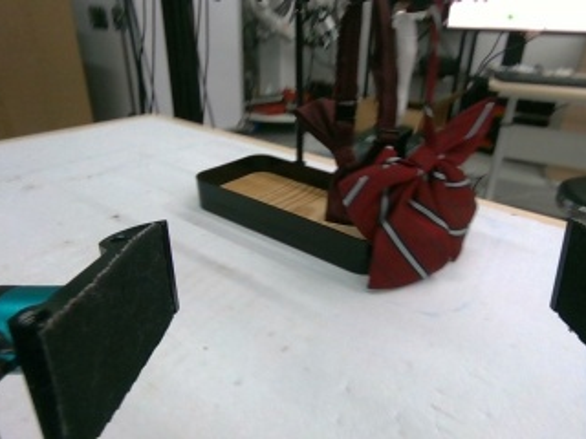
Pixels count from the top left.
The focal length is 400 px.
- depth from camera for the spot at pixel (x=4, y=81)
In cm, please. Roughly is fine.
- approximately 164 centimetres
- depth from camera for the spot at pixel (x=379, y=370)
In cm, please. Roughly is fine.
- approximately 21 centimetres
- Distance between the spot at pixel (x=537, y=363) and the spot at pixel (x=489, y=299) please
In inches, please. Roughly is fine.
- approximately 2 inches
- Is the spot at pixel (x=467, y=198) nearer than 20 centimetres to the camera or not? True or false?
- false
